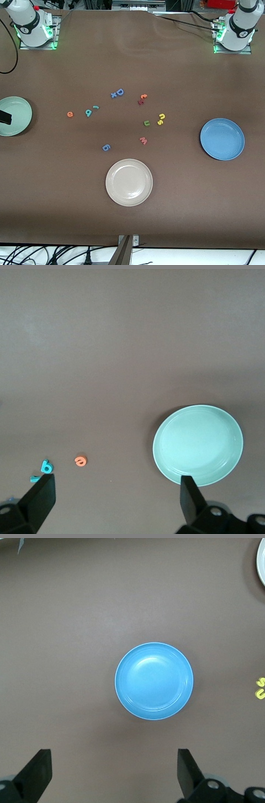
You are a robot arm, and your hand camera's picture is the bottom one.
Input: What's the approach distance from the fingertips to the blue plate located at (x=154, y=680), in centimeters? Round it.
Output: 39
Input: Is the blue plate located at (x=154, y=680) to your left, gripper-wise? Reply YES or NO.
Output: NO.
